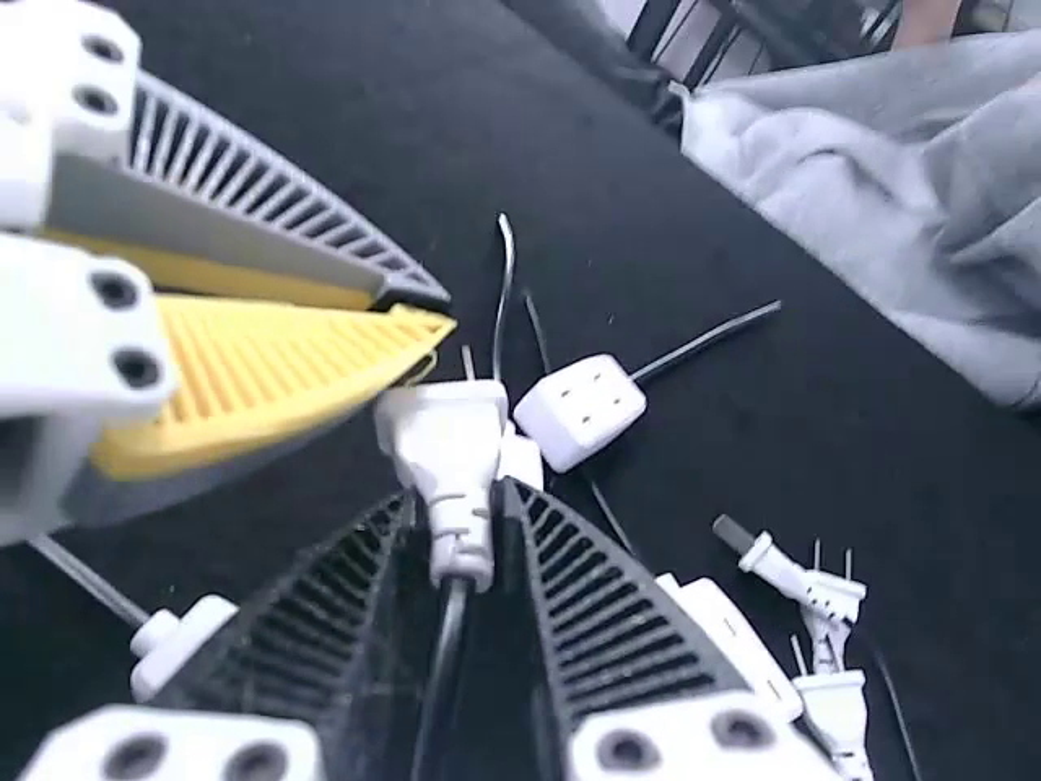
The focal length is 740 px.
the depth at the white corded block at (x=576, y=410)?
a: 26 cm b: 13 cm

a

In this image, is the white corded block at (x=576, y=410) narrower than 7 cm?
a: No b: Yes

b

